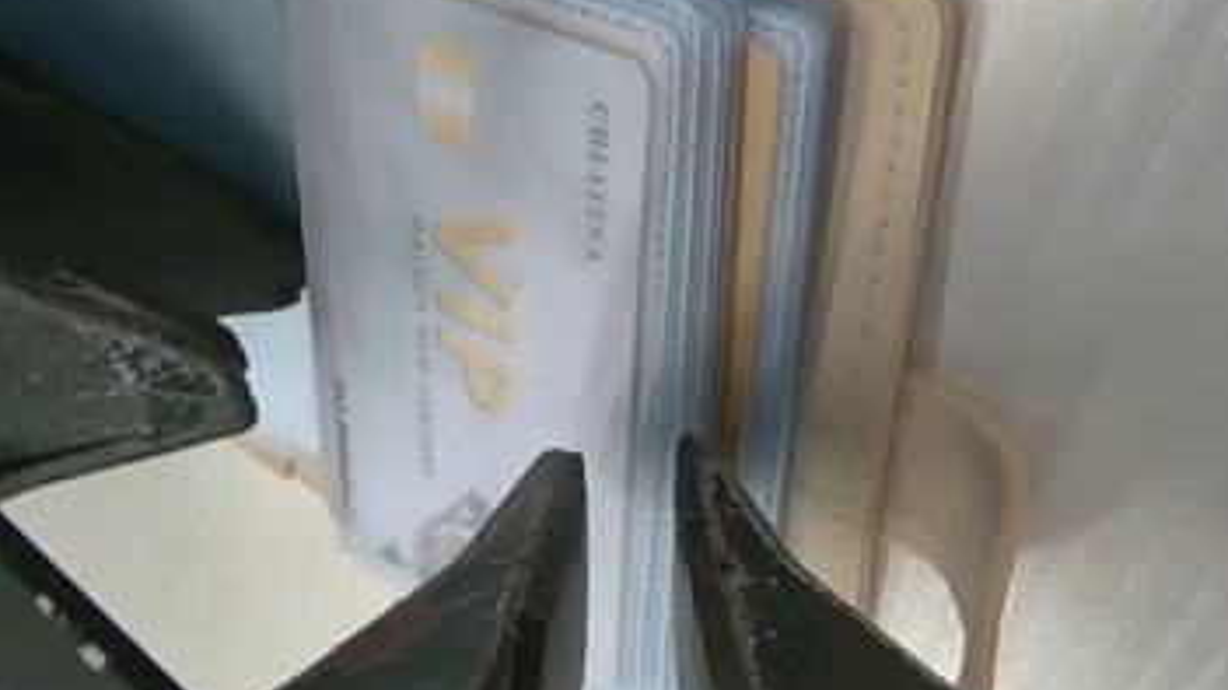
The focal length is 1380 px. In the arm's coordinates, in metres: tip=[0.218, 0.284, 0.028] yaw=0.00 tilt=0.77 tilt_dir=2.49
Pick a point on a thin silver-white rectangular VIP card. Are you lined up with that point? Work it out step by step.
Thin silver-white rectangular VIP card: pixel (474, 141)
Where the gripper would land if it went straight down: (662, 458)
Offset right in the image ≈ -0.025 m
Offset up in the image ≈ 0.032 m
Image right, in the arm's axes = (cos(yaw), sin(yaw)) = (cos(0.00), sin(0.00)) = (1.000, 0.000)
Image up, in the arm's axes = (-sin(yaw), cos(yaw)) = (0.000, 1.000)
Move = offset right × image right + offset up × image up = -0.025 × (1.000, 0.000) + 0.032 × (0.000, 1.000) = (-0.025, 0.032) m
Target = tip + move = (0.218, 0.284) + (-0.025, 0.032) = (0.193, 0.316) m
Length of the move = √((-0.025)² + 0.032²) = 0.041 m
Lined up (within 0.02 m)? 0.041 ≥ 0.02, so no
